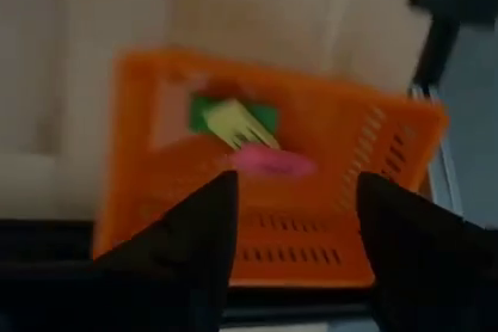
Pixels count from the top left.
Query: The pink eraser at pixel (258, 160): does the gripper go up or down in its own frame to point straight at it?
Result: In the gripper's own frame, pointing straight at the pink eraser at pixel (258, 160) requires the gripper to move down.
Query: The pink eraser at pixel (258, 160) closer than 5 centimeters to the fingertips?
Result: No.
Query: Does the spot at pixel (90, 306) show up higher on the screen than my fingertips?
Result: No.
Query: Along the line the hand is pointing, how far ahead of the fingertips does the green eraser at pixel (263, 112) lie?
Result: Around 11.9 centimeters to go.
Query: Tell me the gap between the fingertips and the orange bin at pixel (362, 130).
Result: About 13.5 centimeters from the orange bin at pixel (362, 130).
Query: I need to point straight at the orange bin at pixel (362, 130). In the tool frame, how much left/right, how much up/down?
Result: To line the gripper up with the orange bin at pixel (362, 130) in its own frame, it should move 4.7 centimeters to the right and 2.9 centimeters down.
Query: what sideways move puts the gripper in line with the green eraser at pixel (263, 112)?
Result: 1.3 centimeters to the left to line up with the green eraser at pixel (263, 112).
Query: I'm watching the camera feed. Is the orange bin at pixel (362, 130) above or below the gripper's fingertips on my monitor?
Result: In the picture, the orange bin at pixel (362, 130) is above the gripper's fingertips.
